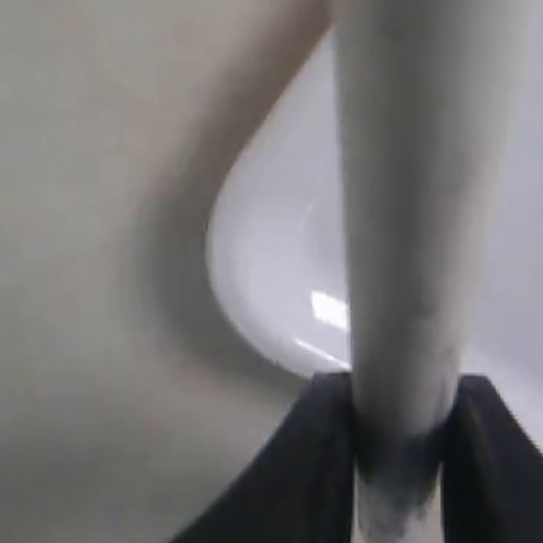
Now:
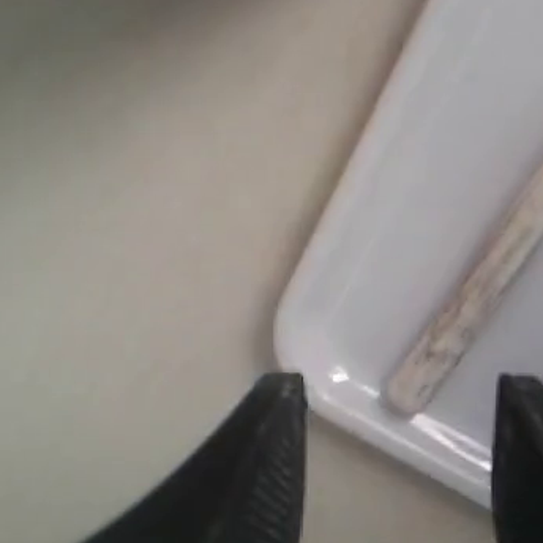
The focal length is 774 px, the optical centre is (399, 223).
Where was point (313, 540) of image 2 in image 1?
hidden
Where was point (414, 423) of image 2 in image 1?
hidden
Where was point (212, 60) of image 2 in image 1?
out of view
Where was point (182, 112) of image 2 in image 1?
out of view
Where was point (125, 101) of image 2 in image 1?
out of view
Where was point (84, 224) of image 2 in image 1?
out of view
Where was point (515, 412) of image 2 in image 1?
on the gripper
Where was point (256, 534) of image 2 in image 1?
on the gripper
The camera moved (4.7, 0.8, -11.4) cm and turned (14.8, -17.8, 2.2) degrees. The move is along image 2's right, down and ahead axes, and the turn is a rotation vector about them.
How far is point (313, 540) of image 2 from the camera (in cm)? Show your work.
Match in image 1: hidden, so can't triangulate
Estimated depth ~ 27.9 cm
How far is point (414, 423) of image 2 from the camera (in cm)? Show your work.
Match in image 1: hidden, so can't triangulate
Estimated depth ~ 25.9 cm
